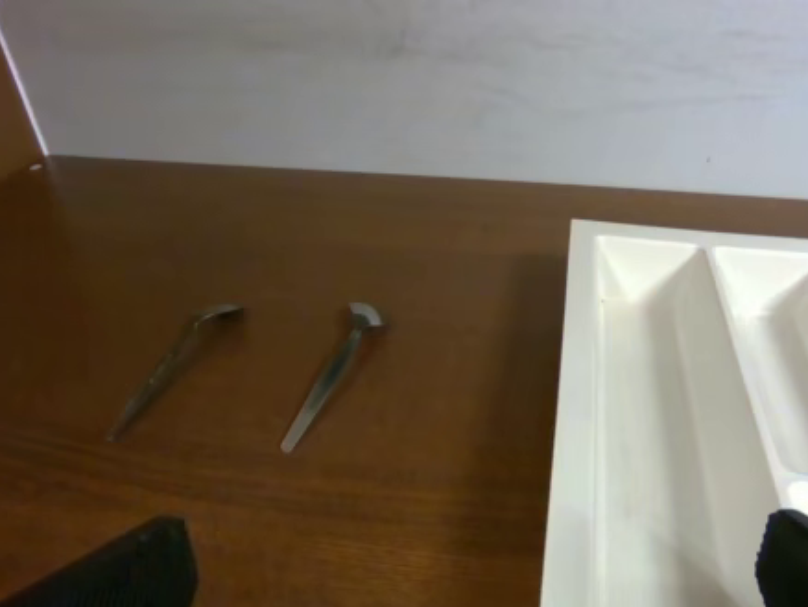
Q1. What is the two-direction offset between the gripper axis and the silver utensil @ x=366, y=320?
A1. left by 0.080 m; down by 0.101 m

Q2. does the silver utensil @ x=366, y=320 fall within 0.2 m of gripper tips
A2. nope

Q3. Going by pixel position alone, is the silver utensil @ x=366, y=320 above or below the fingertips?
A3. above

